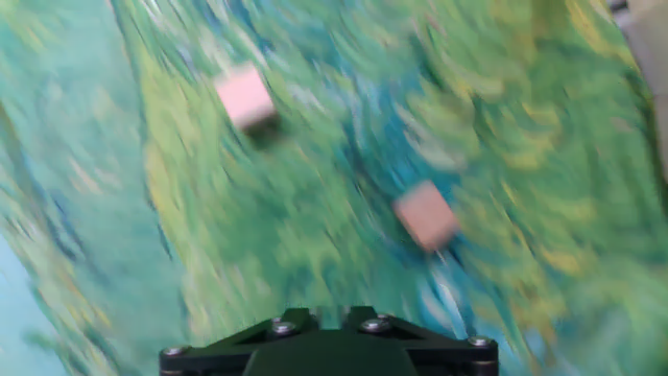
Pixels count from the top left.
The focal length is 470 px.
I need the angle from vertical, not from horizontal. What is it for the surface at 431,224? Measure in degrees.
88 deg
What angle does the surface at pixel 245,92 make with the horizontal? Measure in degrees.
1 deg
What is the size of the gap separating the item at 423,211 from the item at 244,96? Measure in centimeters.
10.1cm
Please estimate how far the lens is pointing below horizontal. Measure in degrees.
89 deg
